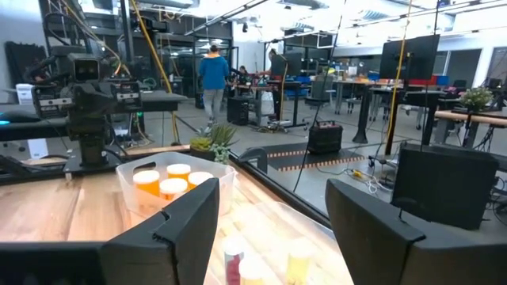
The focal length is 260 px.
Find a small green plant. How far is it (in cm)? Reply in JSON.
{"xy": [200, 142], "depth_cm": 70.8}
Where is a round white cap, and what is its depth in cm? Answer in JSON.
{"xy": [146, 176], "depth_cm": 47.7}
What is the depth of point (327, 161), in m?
3.378
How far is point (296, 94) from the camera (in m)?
5.032
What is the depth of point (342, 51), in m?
5.437
